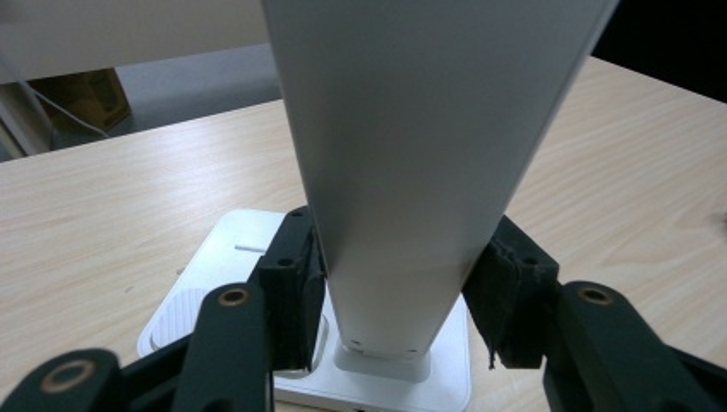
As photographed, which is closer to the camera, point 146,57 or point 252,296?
point 252,296

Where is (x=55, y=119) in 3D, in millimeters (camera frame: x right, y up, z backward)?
(-1271, 360, -1530)

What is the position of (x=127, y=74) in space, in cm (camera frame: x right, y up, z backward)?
(-129.1, 72.4, -203.4)

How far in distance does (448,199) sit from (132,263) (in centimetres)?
25.2

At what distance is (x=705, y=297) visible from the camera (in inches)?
9.31

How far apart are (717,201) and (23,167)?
1.965 feet

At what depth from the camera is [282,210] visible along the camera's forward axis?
0.290 meters

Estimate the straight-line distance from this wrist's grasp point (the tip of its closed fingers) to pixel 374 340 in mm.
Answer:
69

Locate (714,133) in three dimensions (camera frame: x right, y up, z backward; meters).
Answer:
(0.378, 0.078, -0.396)

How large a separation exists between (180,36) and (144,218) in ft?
4.408

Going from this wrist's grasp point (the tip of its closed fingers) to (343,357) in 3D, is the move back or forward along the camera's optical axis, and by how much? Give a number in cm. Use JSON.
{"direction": "forward", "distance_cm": 7.3}

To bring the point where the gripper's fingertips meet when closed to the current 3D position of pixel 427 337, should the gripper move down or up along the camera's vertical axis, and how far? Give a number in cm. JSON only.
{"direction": "down", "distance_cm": 4.4}

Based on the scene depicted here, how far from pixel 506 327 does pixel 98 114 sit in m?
1.909

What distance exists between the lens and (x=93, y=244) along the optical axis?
25.9cm

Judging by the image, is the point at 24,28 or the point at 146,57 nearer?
the point at 24,28

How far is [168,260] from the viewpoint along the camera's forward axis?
250 mm

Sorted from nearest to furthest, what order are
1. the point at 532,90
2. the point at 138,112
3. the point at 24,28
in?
the point at 532,90 → the point at 24,28 → the point at 138,112

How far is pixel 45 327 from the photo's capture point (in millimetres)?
211

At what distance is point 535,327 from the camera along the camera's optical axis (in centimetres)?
7.5

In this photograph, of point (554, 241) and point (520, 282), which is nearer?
point (520, 282)

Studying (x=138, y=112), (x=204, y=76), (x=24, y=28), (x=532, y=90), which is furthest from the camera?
(x=204, y=76)

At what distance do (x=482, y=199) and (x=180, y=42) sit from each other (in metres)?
1.593

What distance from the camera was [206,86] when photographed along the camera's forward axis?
1.958 m

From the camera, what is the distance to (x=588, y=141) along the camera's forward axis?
0.379 meters

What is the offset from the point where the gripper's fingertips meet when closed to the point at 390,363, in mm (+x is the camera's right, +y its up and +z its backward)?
(3, -70, -69)

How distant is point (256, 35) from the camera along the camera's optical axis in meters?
1.477

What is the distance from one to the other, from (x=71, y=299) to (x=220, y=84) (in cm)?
197.0
